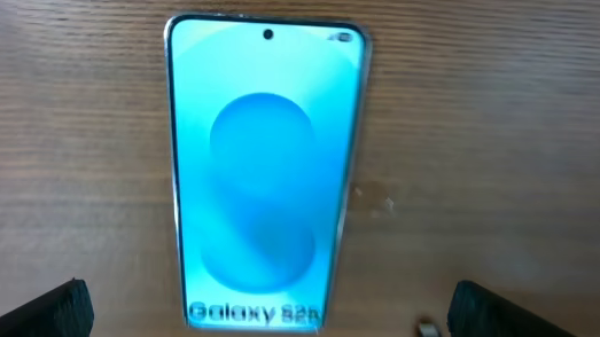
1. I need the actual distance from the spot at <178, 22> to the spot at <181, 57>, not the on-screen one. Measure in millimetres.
I'd say 12 mm.
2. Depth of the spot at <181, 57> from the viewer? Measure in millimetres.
Depth: 131 mm.
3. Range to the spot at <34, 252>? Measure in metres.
Roughly 0.165 m.
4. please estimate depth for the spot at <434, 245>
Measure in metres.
0.188 m, roughly.
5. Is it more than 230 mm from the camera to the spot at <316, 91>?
no
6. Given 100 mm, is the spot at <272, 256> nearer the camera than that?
no
